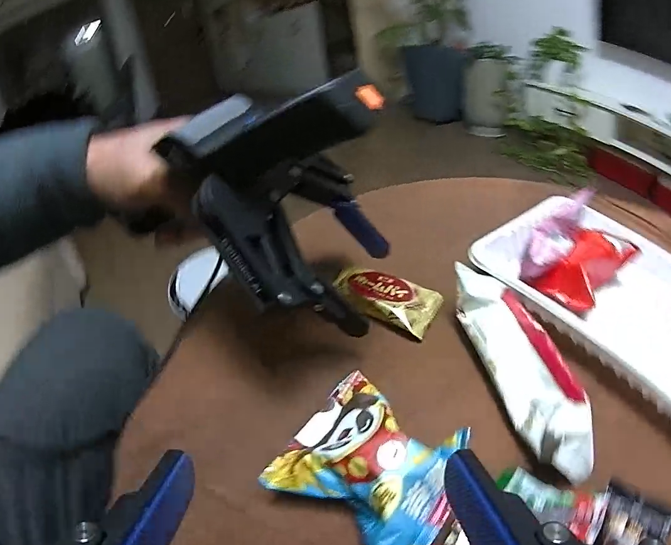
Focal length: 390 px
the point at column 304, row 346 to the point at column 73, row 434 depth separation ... 3 inches
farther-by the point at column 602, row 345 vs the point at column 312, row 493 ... 2 inches
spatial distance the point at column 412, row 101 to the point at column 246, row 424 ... 95 inches
